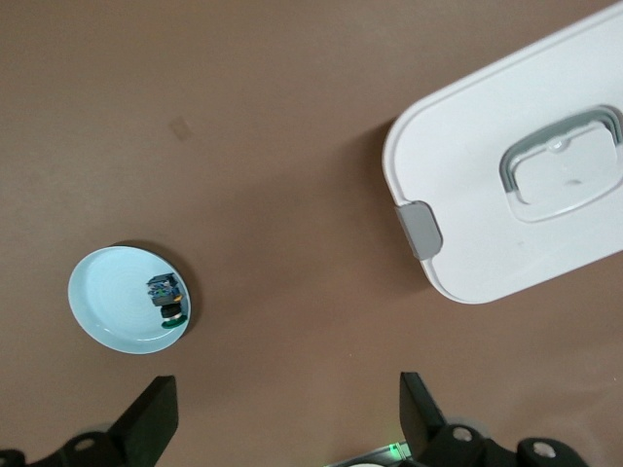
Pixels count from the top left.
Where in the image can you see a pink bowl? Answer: No pink bowl in this image
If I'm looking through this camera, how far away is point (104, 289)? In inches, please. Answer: 23.0 inches
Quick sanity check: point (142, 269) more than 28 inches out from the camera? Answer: Nope
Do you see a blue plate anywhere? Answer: Yep
